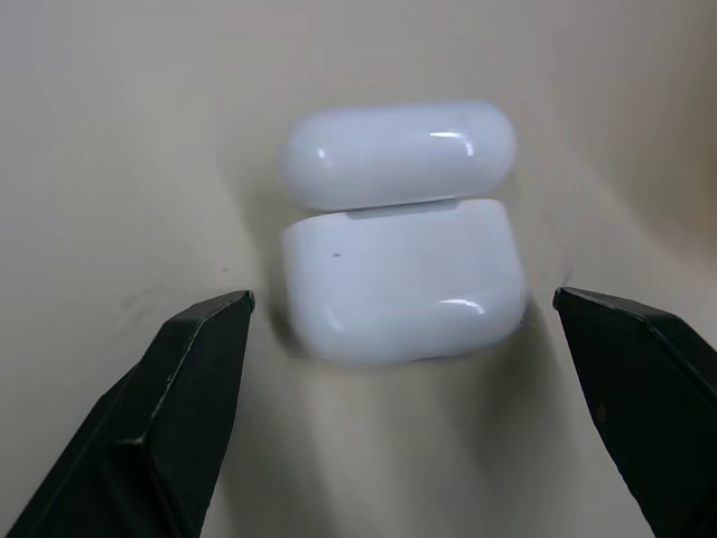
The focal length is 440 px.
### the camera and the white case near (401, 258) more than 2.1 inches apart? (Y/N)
Y

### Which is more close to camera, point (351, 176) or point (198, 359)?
point (198, 359)

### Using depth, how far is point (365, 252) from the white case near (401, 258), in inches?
0.3

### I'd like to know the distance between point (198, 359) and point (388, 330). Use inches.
1.5

